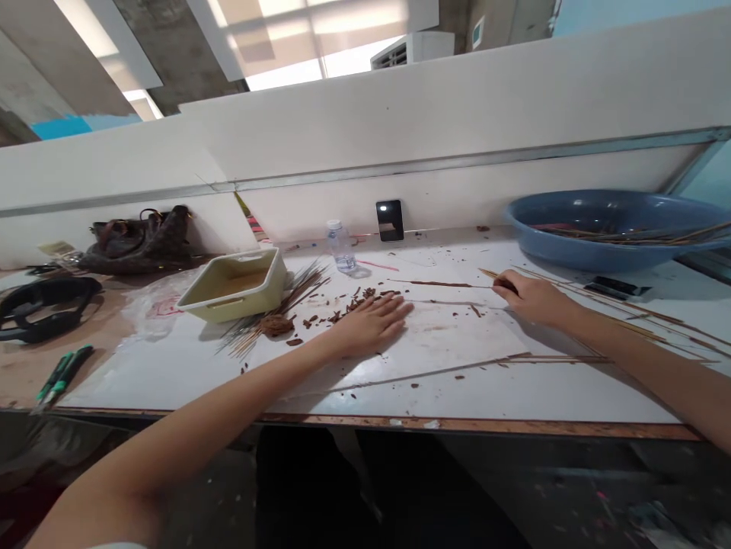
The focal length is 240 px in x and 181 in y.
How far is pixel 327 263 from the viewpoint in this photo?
72.1 cm

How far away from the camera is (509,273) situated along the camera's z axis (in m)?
0.406

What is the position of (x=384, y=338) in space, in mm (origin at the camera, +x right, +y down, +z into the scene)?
(33, 146, 405)

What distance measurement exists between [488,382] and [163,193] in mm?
1044

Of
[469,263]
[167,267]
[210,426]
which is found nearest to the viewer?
[210,426]

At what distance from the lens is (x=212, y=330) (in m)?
0.529

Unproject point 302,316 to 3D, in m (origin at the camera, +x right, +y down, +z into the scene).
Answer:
(-0.136, 0.119, 0.510)

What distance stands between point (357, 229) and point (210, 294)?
553 millimetres

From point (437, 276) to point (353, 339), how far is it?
1.016ft

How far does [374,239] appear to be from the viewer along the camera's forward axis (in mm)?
824

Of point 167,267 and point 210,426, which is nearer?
point 210,426

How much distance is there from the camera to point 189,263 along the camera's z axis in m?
0.865

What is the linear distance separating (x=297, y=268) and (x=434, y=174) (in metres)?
0.532

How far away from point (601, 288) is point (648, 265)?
0.151m

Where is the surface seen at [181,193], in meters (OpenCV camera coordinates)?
(-0.565, -0.331, 0.727)

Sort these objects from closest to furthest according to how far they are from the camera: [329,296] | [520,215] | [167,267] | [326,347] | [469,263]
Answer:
[326,347], [329,296], [469,263], [520,215], [167,267]

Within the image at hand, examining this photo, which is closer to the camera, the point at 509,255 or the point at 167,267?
the point at 509,255

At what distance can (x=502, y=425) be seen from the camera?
295 mm

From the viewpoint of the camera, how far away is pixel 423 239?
30.33 inches

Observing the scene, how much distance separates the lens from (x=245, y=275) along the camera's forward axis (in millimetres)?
679

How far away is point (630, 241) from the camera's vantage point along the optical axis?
527 millimetres

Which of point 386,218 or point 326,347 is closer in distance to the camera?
point 326,347

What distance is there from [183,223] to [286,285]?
0.499 metres
